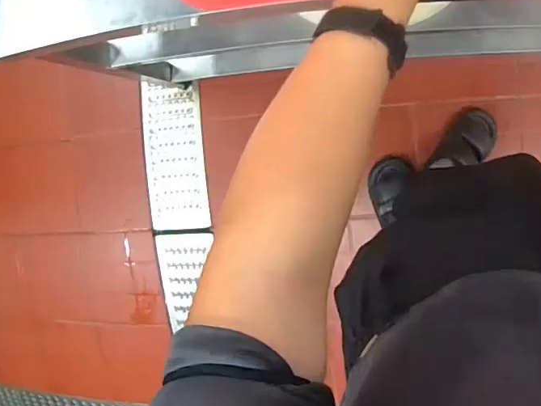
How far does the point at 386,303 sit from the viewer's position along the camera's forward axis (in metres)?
0.54

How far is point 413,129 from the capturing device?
1382mm

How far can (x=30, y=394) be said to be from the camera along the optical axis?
182.2cm

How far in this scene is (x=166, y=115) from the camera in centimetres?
147.3

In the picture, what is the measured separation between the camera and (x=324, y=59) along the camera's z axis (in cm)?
30.8

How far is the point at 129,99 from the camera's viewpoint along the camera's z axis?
151.0 cm

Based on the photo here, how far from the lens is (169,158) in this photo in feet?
4.92

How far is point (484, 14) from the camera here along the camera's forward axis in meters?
0.85
